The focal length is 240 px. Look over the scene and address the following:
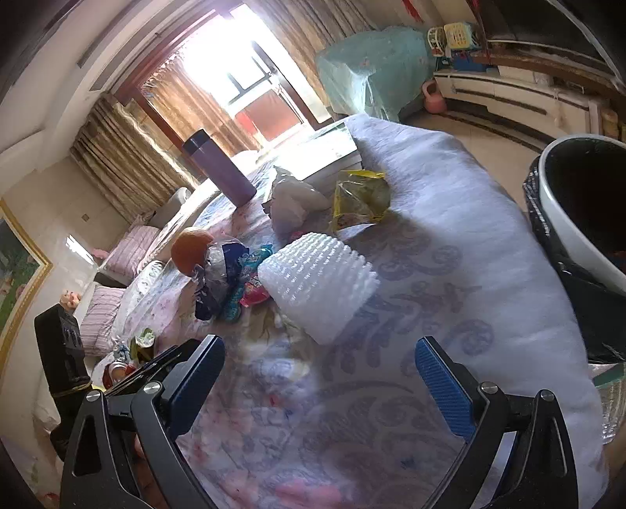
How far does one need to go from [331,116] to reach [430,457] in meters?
2.61

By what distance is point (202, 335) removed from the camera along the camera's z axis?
26.5 cm

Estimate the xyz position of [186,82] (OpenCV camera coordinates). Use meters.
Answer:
(-1.823, -2.600, 2.227)

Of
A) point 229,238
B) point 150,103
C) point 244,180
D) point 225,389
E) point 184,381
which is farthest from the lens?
point 150,103

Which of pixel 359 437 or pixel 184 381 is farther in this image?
pixel 359 437

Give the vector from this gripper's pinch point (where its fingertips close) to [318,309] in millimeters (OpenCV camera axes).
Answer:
(-1, -14, 8)

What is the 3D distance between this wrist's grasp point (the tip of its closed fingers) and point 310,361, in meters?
0.04

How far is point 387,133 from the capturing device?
0.33 metres

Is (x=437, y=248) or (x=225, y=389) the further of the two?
(x=225, y=389)

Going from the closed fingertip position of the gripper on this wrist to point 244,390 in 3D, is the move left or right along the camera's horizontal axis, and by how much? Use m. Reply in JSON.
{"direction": "left", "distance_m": 0.063}

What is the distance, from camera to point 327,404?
13.6cm

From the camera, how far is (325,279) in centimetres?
14.0

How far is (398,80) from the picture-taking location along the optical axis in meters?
1.17

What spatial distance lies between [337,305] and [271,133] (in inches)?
145.30

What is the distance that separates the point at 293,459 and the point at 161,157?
2684mm

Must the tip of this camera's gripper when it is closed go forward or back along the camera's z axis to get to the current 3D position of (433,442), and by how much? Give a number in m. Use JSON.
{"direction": "back", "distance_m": 0.040}

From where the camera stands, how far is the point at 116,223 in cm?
199.2

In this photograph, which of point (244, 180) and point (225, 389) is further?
point (244, 180)

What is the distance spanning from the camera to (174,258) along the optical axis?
0.39 meters

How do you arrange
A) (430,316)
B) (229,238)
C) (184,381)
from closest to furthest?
(184,381) → (430,316) → (229,238)

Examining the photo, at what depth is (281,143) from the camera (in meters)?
3.02

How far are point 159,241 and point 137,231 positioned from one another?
425 millimetres

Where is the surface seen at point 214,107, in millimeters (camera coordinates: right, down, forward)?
(-1459, -2298, 2621)

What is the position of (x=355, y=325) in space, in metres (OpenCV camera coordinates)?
(0.025, 0.038, 0.161)

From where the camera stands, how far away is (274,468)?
0.12 metres

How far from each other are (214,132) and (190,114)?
1.617 feet

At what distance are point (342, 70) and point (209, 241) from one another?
1828 mm
